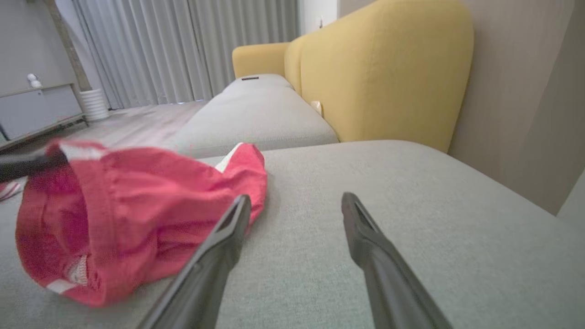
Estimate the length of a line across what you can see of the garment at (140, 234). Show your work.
Real span: about 13.4 cm
Edge pixels: (140, 285), (141, 147)
Apparent span = sqrt((141 - 140)^2 + (285 - 147)^2) = 138 px
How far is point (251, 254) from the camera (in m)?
0.230
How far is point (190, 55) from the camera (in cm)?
336.3
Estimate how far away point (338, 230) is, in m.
0.253
